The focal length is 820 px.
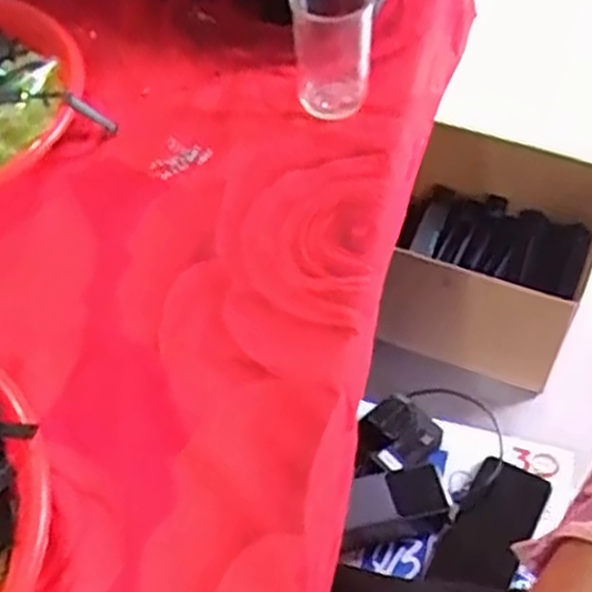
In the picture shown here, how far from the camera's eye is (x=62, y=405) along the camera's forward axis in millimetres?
435

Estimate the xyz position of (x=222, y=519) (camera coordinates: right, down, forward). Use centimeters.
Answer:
(-3.6, 11.0, 39.8)

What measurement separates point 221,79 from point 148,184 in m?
0.102

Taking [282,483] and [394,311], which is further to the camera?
[394,311]

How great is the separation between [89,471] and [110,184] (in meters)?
0.203

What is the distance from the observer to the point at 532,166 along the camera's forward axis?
3.528ft

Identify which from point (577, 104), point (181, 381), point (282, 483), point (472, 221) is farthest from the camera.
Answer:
point (472, 221)

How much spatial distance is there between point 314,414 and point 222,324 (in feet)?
0.252

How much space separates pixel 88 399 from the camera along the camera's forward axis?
43.8cm

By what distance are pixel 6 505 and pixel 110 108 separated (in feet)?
1.023

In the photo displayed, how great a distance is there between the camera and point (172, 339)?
461 mm

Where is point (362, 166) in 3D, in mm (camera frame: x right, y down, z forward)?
(44, -86, 546)

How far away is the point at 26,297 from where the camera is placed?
0.486 meters

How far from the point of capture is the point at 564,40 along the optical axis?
703 millimetres

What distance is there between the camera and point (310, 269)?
494 mm

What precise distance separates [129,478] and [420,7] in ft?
1.240

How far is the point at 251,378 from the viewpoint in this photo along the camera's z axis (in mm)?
443

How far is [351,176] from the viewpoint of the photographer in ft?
1.780

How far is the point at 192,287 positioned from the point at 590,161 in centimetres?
71.6

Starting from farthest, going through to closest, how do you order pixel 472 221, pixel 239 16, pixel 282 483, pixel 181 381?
pixel 472 221
pixel 239 16
pixel 181 381
pixel 282 483

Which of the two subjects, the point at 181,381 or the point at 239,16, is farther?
the point at 239,16

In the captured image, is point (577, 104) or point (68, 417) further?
point (577, 104)

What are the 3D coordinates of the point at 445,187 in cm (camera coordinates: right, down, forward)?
(20.7, -15.0, 114.1)
